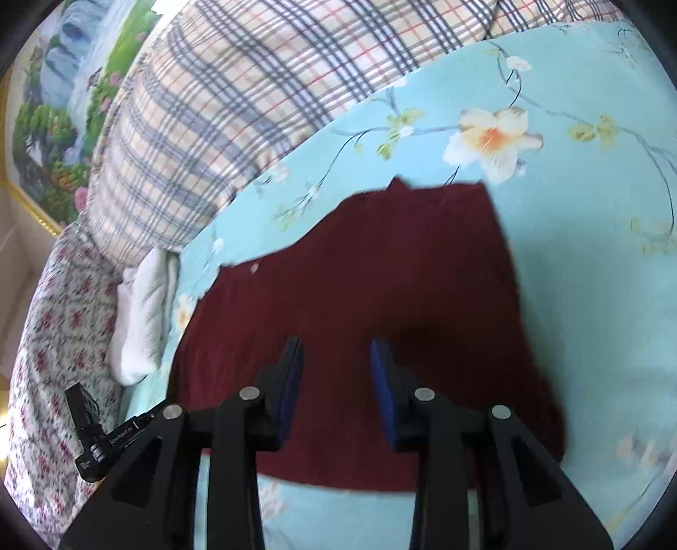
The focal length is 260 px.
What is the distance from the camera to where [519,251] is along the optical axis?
14.9cm

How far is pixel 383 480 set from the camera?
0.459 feet

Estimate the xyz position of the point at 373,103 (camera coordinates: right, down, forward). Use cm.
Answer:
(5.3, -24.4, 29.7)

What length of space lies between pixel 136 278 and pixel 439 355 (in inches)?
30.20

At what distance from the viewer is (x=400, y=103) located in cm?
27.5

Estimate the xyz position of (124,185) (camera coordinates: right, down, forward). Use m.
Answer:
(-0.479, -0.213, 0.416)

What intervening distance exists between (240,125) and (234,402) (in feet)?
1.359

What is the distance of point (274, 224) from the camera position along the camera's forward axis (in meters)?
0.374

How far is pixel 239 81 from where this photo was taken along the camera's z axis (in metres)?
0.287

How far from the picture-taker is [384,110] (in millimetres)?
288

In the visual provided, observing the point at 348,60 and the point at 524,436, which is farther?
the point at 348,60

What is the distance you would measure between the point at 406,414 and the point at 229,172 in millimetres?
476

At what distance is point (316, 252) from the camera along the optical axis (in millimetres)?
263

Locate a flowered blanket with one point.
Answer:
(56, 339)

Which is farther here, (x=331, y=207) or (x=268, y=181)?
(x=268, y=181)

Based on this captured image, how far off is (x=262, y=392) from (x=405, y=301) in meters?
0.128

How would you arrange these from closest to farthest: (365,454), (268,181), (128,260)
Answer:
(365,454) → (268,181) → (128,260)

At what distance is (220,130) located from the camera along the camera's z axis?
1.149 ft
